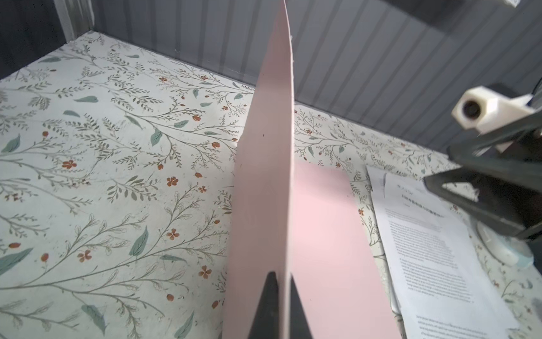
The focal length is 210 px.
Measured from the camera, the closer of the spot at pixel (x=391, y=295) and the spot at pixel (x=442, y=252) is the spot at pixel (x=391, y=295).
From the viewpoint of this photo, the spot at pixel (x=138, y=31) is 532 mm away.
In the depth comparison of the spot at pixel (x=380, y=238) and the spot at pixel (x=271, y=280), the closer one is the spot at pixel (x=271, y=280).
From the viewpoint of this photo, the spot at pixel (x=25, y=10) is 402 mm away.
The camera is separated from the spot at pixel (x=134, y=74) by 449 mm.
In the real scene, the spot at pixel (x=25, y=10) and the spot at pixel (x=134, y=74) are separated by 198 mm, point to point.
